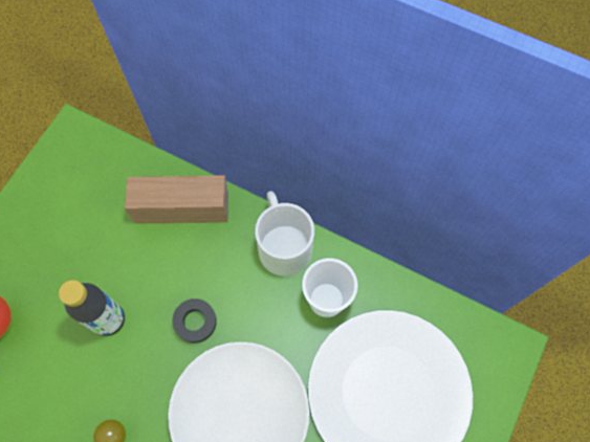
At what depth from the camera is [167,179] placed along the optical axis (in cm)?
92.8

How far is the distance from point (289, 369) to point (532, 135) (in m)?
0.440

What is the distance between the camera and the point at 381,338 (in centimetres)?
90.4

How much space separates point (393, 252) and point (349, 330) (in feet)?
1.546

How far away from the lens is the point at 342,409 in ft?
2.858

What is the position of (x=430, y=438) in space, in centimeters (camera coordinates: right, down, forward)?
(18.6, 29.9, 85.4)

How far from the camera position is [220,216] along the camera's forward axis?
0.949m

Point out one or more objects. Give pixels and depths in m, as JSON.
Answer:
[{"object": "block", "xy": [177, 199], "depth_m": 0.917}, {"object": "plate", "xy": [390, 395], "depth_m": 0.880}, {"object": "cup", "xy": [329, 286], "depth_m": 0.936}]

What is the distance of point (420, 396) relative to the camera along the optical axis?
0.880 meters

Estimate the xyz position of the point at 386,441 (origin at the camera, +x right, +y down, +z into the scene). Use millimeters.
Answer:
(126, 304, 858)

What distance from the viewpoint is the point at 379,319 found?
90.3cm

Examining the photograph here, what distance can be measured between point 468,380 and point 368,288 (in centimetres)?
19.2

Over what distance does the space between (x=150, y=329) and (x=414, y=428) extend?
0.404 meters

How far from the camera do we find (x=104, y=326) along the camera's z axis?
0.858m

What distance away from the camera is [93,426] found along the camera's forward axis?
2.844 feet
